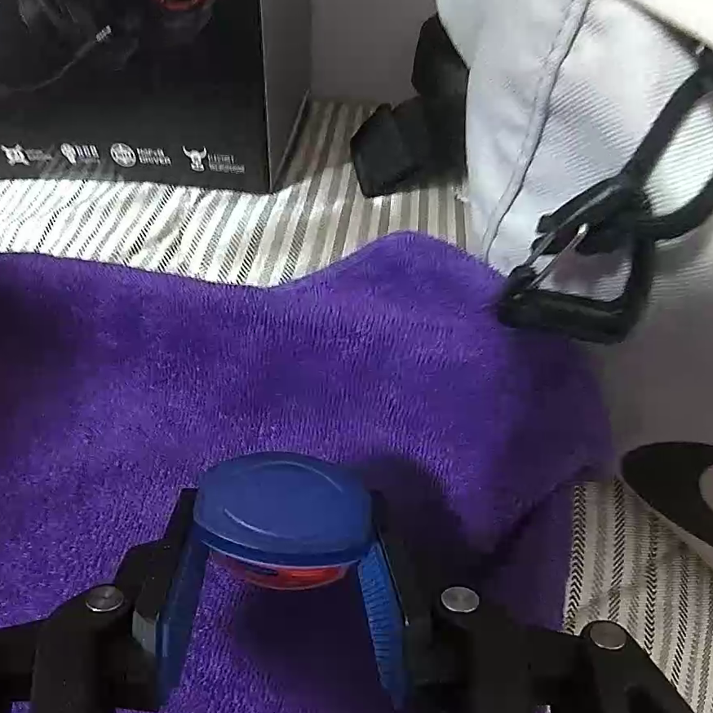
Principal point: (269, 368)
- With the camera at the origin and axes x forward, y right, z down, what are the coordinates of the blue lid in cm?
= (9.7, 0.2, 2.7)
